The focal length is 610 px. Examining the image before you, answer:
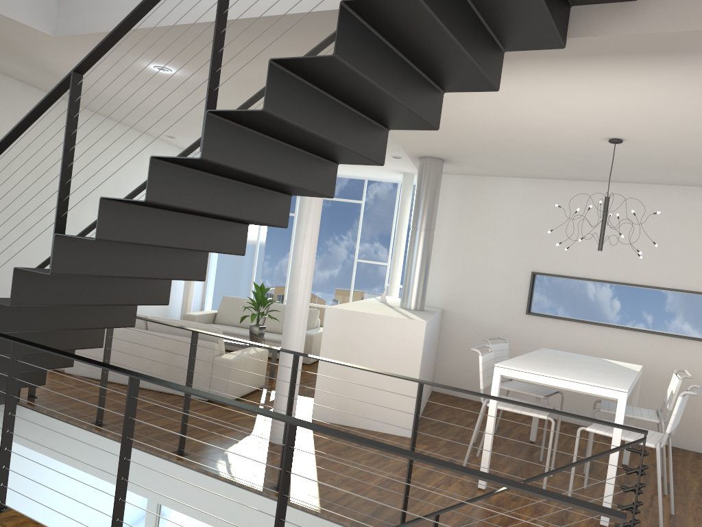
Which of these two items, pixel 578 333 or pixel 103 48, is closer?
pixel 103 48

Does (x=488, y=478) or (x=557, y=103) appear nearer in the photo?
(x=488, y=478)

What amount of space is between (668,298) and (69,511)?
6.58 m

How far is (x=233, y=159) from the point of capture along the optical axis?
2257mm

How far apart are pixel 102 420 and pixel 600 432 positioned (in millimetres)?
2965

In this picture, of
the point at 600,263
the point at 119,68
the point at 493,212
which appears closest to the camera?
the point at 119,68

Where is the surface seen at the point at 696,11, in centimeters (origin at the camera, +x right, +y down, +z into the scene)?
(126, -97, 221)

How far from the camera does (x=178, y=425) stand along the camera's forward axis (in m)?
3.96

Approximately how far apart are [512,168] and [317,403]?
2687 millimetres

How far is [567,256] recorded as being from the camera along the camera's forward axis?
5594 mm

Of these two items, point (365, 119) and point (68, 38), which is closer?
point (365, 119)

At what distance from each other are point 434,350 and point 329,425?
1580 mm

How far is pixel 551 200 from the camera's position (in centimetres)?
568

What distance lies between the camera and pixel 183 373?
468 centimetres

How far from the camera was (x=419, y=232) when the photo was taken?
5373 millimetres

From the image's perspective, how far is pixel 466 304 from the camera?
6035 millimetres

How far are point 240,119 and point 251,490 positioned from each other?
1.89m

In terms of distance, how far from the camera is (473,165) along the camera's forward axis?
18.0ft

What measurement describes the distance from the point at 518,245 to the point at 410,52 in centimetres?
388

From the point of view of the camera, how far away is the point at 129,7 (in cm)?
363

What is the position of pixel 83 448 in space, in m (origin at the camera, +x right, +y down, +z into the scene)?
(-1.63, 1.03, 3.70)

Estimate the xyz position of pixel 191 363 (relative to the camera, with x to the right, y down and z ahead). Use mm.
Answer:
(-898, 472, 3423)

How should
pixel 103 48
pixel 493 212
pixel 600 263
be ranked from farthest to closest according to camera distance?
pixel 493 212, pixel 600 263, pixel 103 48
